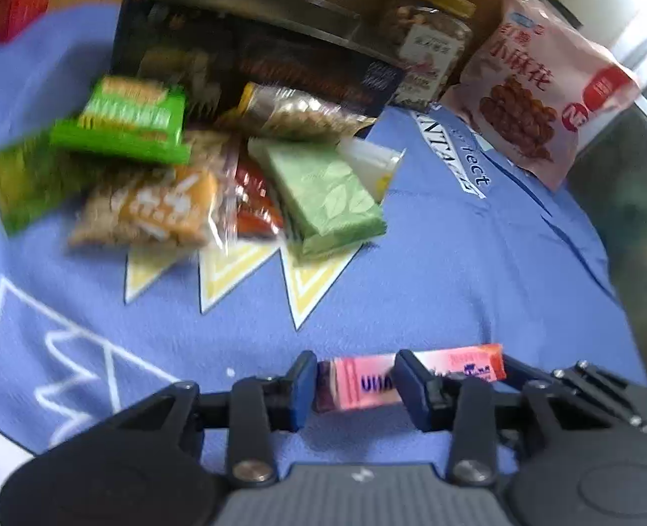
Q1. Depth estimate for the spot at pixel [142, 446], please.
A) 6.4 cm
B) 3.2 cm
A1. A)

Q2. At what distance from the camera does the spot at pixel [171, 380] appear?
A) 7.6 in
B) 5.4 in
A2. B)

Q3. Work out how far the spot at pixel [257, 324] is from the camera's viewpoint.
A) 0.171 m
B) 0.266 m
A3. A)

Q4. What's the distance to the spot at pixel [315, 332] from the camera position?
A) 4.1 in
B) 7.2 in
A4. B)

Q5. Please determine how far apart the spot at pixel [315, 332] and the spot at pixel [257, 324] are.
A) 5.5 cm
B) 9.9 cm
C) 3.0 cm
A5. C)

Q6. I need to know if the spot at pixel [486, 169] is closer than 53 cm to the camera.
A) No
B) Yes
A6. B)

